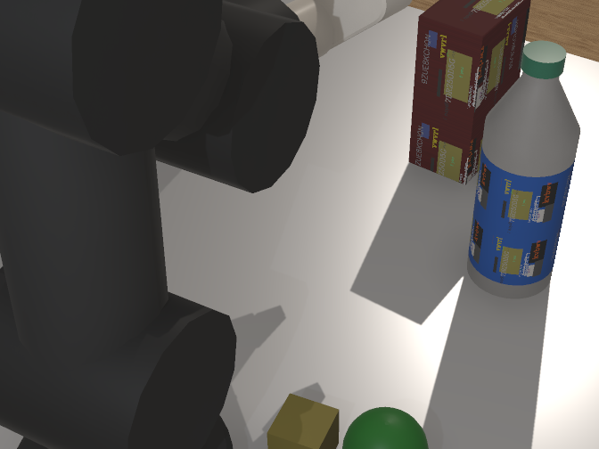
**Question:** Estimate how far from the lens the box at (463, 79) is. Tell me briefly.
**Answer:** The box at (463, 79) appears at a camera distance of 85.9 cm.

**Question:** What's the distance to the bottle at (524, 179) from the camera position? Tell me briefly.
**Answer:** The bottle at (524, 179) sits 73.4 cm from the camera.

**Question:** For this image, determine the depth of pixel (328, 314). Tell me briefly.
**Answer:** From the lens, pixel (328, 314) is about 80.2 cm away.

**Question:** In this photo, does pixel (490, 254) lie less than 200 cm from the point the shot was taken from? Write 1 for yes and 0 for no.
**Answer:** 1

